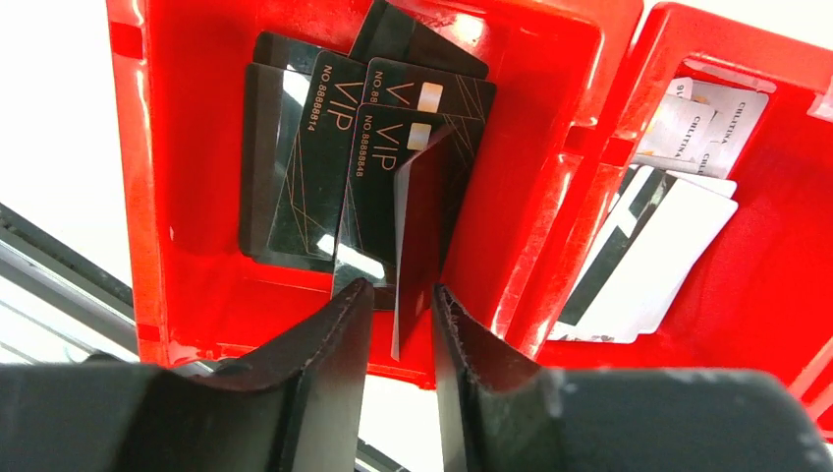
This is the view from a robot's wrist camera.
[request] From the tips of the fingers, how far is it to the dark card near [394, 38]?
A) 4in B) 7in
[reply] A)
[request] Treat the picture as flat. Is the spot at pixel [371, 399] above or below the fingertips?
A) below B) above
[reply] A)
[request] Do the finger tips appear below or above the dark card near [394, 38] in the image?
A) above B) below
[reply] B)
